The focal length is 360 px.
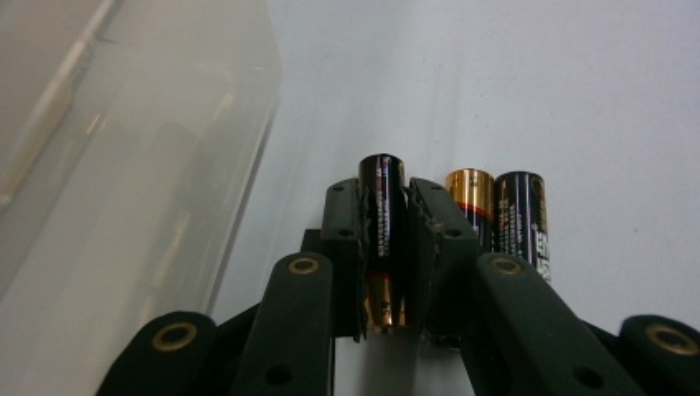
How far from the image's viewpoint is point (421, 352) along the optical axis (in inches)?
3.61

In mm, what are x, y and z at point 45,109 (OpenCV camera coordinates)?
(-114, -33, 133)

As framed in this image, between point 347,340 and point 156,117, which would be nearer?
point 347,340

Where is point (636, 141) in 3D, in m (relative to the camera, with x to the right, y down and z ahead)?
(0.095, -0.019, 0.118)

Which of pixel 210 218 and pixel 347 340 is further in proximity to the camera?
pixel 210 218

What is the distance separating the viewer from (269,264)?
0.357 feet

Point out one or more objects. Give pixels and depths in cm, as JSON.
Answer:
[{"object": "battery", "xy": [380, 240], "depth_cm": 9.0}]

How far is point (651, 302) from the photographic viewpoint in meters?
0.10

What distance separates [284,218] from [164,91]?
75 mm

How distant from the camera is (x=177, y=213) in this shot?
0.12 metres

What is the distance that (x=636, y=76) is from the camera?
12.8 cm

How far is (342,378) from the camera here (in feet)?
0.31

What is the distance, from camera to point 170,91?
0.14m

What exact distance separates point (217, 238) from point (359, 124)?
0.201ft

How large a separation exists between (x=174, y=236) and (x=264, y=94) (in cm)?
6.1

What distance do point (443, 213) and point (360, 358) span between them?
0.154ft

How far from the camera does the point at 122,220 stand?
118 millimetres
